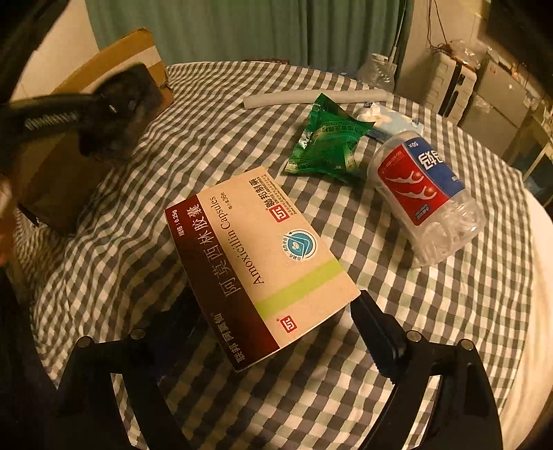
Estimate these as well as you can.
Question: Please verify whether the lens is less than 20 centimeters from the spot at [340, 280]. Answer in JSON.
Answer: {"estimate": true}

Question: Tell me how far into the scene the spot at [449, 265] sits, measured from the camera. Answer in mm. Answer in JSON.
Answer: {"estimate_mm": 128}

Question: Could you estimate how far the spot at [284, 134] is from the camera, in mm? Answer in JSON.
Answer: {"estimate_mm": 195}

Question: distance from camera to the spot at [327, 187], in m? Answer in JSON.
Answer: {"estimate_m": 0.163}

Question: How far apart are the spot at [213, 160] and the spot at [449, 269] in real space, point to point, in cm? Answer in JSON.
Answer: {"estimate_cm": 22.5}

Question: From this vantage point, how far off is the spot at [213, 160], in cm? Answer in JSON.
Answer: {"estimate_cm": 18.3}

